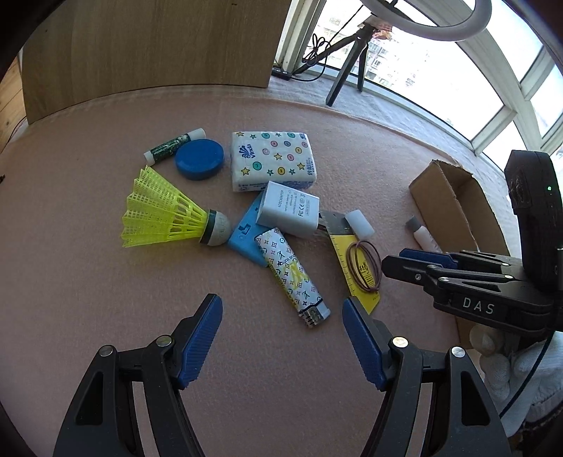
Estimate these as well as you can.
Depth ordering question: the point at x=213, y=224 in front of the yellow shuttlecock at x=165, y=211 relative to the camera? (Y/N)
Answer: N
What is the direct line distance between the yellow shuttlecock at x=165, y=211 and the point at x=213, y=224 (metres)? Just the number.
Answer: 0.036
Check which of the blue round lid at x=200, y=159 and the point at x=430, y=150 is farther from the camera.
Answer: point at x=430, y=150
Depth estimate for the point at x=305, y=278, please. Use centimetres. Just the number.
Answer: 16.4
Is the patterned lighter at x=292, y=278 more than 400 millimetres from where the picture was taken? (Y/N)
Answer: N
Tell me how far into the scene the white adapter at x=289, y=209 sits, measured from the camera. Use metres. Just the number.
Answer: 0.168
